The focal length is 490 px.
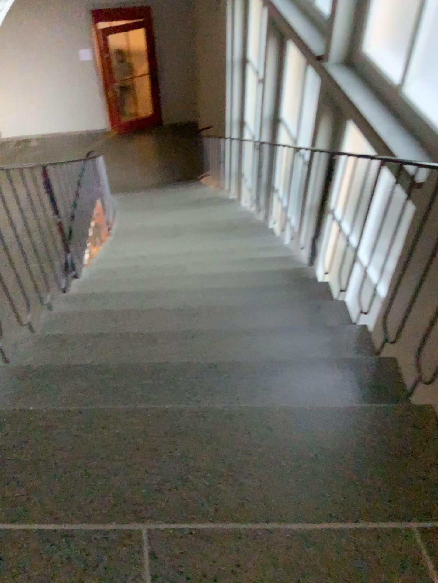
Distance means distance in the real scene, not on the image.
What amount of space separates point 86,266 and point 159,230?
1296 mm

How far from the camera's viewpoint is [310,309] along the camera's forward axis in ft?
8.41

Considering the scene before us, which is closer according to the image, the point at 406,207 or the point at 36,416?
the point at 36,416

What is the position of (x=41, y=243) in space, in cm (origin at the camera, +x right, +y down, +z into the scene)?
(-107, -25, 294)

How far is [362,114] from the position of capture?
119 inches

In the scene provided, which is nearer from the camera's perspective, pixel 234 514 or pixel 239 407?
pixel 234 514

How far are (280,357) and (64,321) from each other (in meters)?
1.14

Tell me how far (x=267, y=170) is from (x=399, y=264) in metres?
2.40

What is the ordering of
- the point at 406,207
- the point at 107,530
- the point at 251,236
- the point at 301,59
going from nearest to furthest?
1. the point at 107,530
2. the point at 406,207
3. the point at 301,59
4. the point at 251,236

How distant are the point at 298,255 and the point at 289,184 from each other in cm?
81

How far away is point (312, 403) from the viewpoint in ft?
5.57

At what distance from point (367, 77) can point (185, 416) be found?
8.79 ft

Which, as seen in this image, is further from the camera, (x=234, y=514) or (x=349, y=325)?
(x=349, y=325)

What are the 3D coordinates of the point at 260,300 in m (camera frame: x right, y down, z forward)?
(0.24, 0.09, 2.75)

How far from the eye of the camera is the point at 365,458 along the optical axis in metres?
1.47

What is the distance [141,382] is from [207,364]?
0.94 feet

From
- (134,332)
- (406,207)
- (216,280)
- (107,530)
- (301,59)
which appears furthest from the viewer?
(301,59)

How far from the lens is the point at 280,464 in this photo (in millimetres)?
1454

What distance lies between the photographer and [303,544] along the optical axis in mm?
1297

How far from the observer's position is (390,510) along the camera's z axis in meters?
1.36

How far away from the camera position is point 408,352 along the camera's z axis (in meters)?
2.55

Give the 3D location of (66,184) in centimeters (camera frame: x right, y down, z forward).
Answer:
(-103, -68, 330)

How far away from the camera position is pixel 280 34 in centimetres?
429
